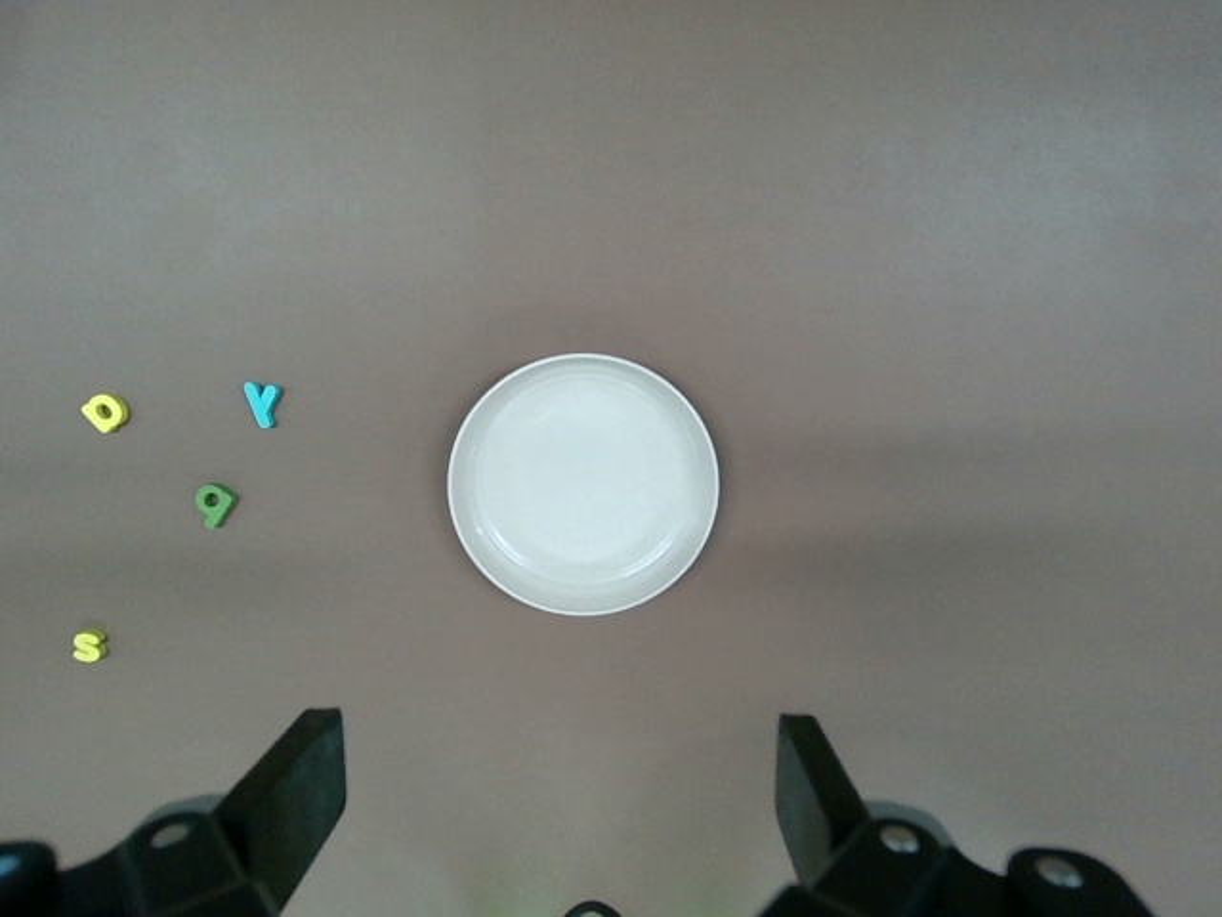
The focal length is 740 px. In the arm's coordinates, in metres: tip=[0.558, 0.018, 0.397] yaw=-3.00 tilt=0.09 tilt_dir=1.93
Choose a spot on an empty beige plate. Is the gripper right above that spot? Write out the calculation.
Empty beige plate: at (583, 486)
Spot straight below the gripper: (585, 435)
Gap right in the picture: about -0.002 m
Gap up in the picture: about -0.039 m
Picture right, in the arm's axes = (cos(yaw), sin(yaw)) = (cos(-3.00), sin(-3.00)) = (-0.990, -0.141)
Picture up, in the arm's axes = (-sin(yaw), cos(yaw)) = (0.141, -0.990)
Move = gap right * picture right + gap up * picture up = -0.002 * (-0.990, -0.141) + (-0.039) * (0.141, -0.990) = (-0.004, 0.039) m
Goal = tip + move = (0.558, 0.018) + (-0.004, 0.039) = (0.554, 0.057) m
Length of the move = sqrt((-0.004)^2 + 0.039^2) = 0.039 m
Lined up (within 0.02 m)? 0.039 >= 0.02, so no
